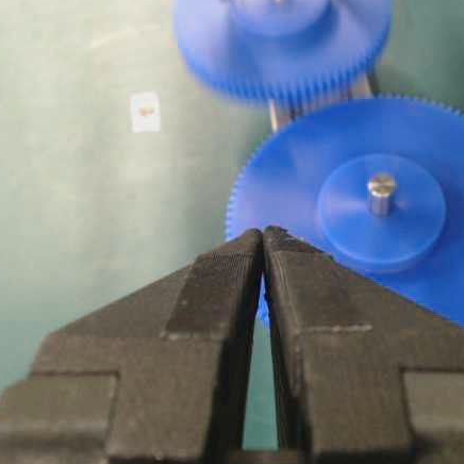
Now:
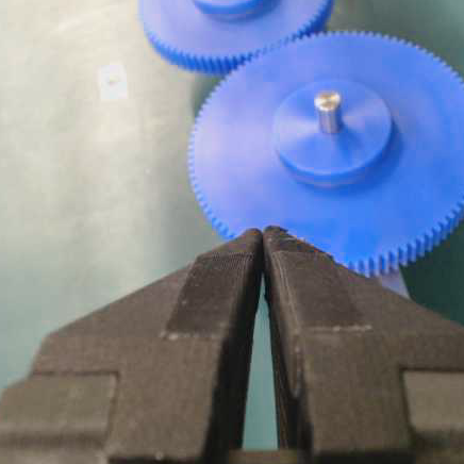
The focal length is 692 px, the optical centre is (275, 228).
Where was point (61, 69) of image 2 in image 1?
[91, 91]
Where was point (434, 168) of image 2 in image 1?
out of view
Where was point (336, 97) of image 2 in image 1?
[392, 183]
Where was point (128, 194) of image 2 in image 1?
[154, 240]
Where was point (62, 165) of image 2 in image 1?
[86, 200]
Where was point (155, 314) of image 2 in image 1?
on the gripper
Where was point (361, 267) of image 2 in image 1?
hidden
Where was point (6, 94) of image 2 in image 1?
[32, 112]
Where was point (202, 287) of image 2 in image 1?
on the gripper
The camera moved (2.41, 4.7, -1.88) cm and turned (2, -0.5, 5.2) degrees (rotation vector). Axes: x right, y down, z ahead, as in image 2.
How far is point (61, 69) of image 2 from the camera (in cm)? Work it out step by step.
In image 1: (91, 91)
Lens distortion: small
Corrected for the turn = (91, 91) rotated by (-2, 0.5, -5.2) degrees = (88, 133)
Parallax in y = 133 - 69 = 64 px
Pixels from centre = 133 - 228 = -95 px
Depth = (focal length * move down - pixels from centre * move ahead) / parallax = (692 * 4.7 - (-95) * (-1.88)) / 64 = (3252.4 - 178.6) / 64 = 3073.8 / 64 = 48.0 cm
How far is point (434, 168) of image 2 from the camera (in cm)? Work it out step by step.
In image 1: out of view, so can't triangulate
Estimated depth: about 32.7 cm
